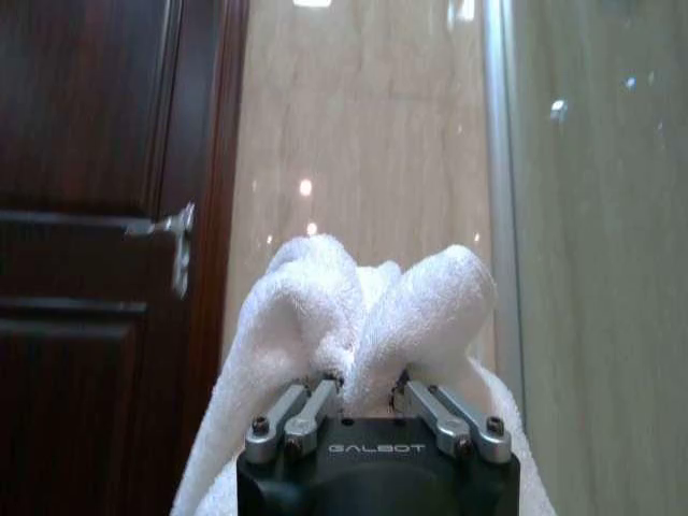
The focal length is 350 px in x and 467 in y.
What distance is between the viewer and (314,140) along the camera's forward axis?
72.0 cm

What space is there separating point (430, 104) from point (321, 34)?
0.27m

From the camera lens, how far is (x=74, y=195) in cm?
76.2

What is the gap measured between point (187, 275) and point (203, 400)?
9.02 inches

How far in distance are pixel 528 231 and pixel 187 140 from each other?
29.89 inches

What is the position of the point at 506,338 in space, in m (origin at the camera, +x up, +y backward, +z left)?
(-0.103, -0.657, -0.300)

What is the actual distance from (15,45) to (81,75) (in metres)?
0.16

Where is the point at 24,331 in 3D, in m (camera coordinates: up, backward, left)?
(-0.102, -0.710, 0.674)

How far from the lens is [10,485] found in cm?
66.8

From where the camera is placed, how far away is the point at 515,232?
2.265ft

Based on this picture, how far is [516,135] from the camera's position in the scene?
0.71 m

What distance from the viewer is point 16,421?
0.68 meters

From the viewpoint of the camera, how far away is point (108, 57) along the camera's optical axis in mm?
823

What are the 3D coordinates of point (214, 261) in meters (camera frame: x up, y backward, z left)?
(0.005, -0.644, 0.250)

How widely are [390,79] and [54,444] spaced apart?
892 mm

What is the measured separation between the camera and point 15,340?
707 millimetres

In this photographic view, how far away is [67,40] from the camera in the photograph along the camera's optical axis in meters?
0.82

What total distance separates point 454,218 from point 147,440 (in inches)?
27.99
